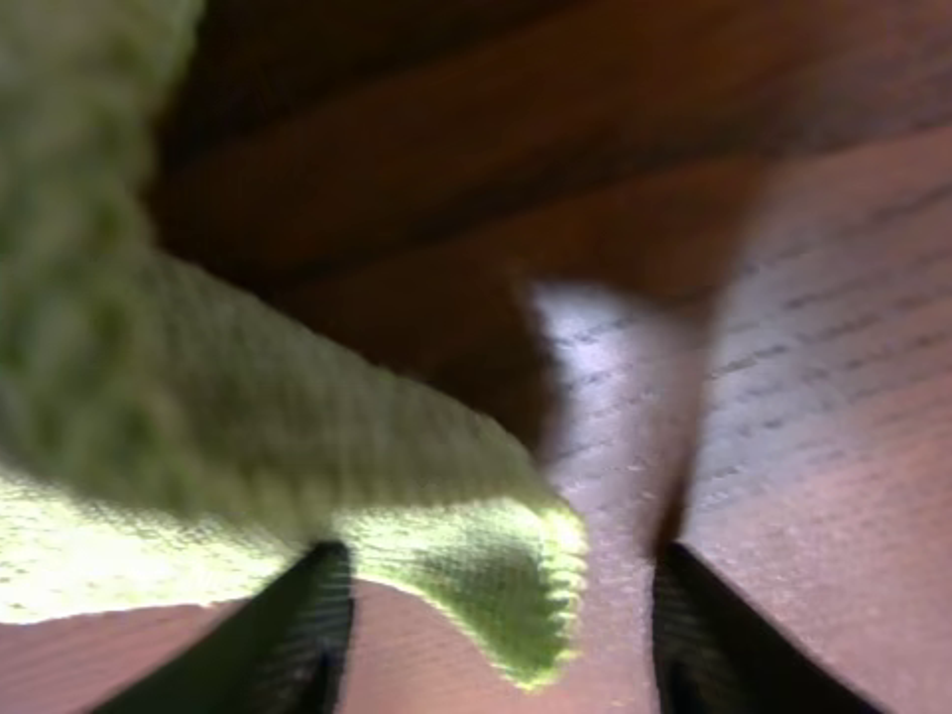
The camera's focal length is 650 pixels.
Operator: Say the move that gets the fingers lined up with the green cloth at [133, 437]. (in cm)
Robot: left: 3.8 centimetres, up: 3.5 centimetres
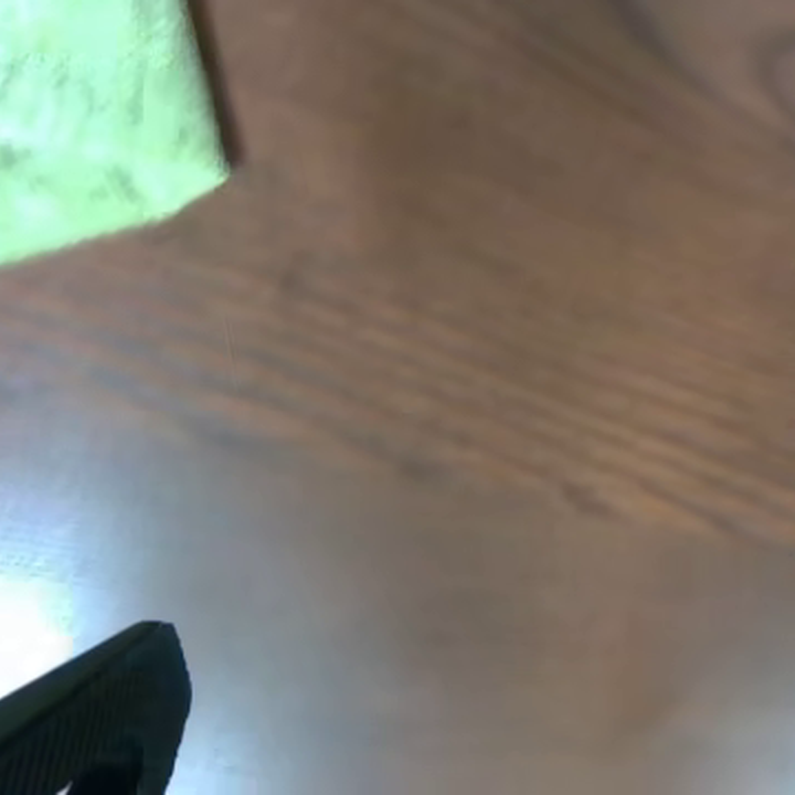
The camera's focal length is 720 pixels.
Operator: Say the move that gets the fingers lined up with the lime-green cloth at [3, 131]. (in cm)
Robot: left: 16.4 centimetres, up: 4.9 centimetres
